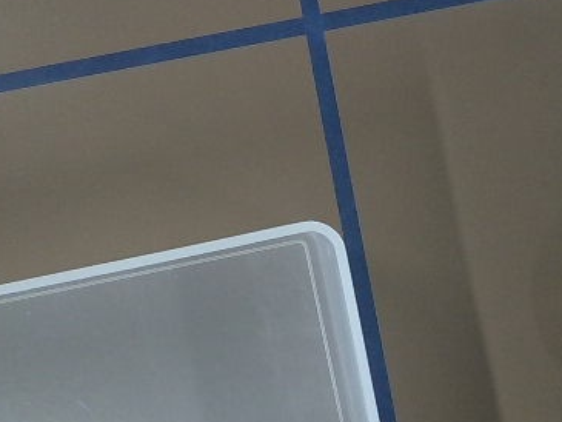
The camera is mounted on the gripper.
(1) I'm checking: pixel (430, 114) further than 600 mm from the camera?
[a] Yes
[b] No
Solution: b
(2) From the viewpoint of this shot, is pixel (488, 411) under 700 mm away?
[a] Yes
[b] No
Solution: a
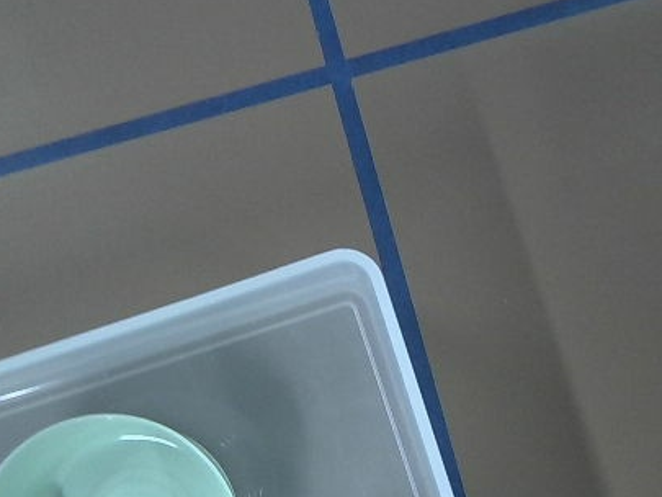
(3) I'm checking: pixel (654, 414) further than 280 mm from the camera?
[a] No
[b] Yes
Solution: b
(4) From the viewpoint of this shot, is pixel (77, 234) under 600 mm away?
[a] Yes
[b] No
Solution: a
